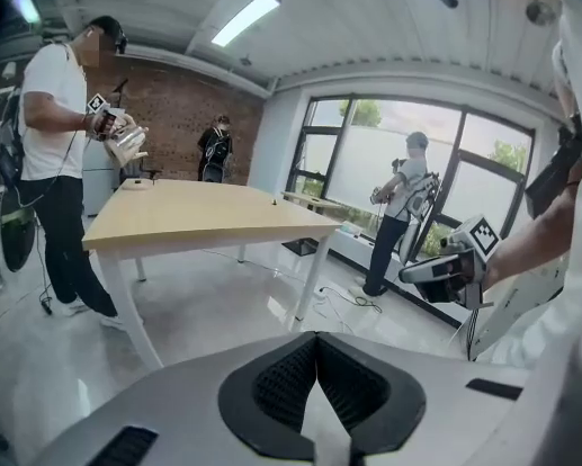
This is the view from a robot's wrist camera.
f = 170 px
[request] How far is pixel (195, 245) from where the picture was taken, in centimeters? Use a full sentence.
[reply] Pixel (195, 245) sits 41.2 centimeters from the camera.
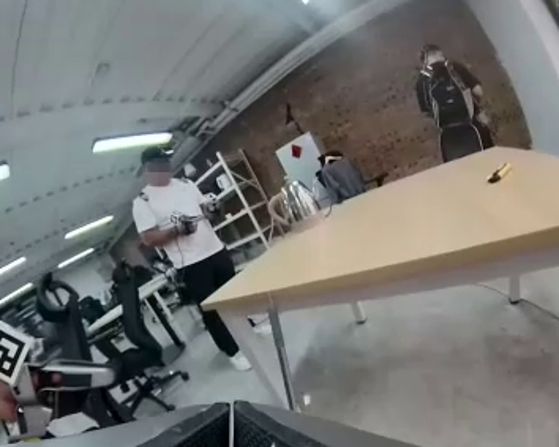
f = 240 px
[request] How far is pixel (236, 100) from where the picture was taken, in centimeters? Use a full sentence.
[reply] Pixel (236, 100) sits 331.9 centimeters from the camera.
